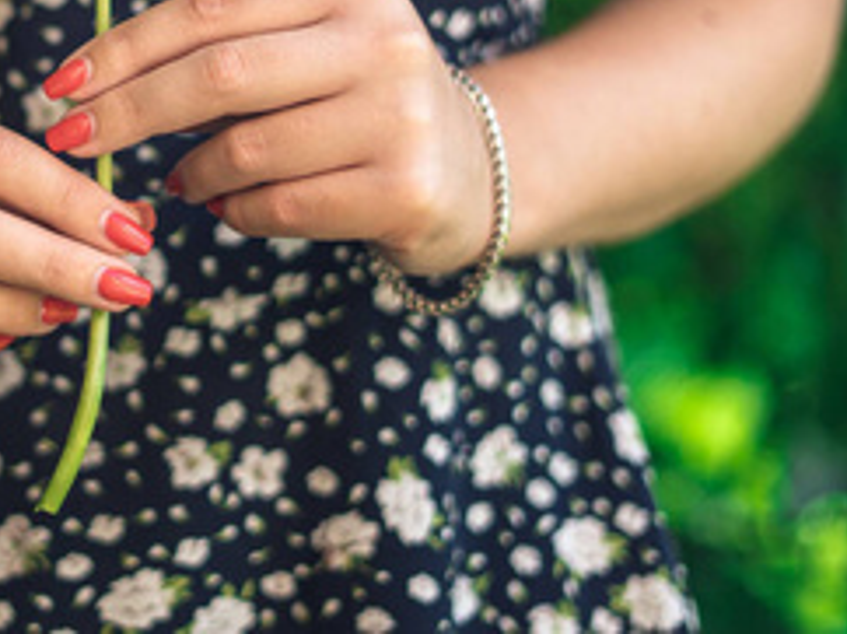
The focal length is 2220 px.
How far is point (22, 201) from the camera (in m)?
0.608
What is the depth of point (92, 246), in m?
0.606
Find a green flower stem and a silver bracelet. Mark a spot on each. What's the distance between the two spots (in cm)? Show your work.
Green flower stem: at (96, 317), depth ≈ 60.9 cm
Silver bracelet: at (495, 236), depth ≈ 65.6 cm
Difference in the image plane ≈ 12.0 cm
Depth difference = 65.6 - 60.9 = 4.7 cm
Distance = √(difference in the image plane² + depth difference²) = √(12.0² + 4.7²) = 12.9 cm
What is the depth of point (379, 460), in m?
0.713
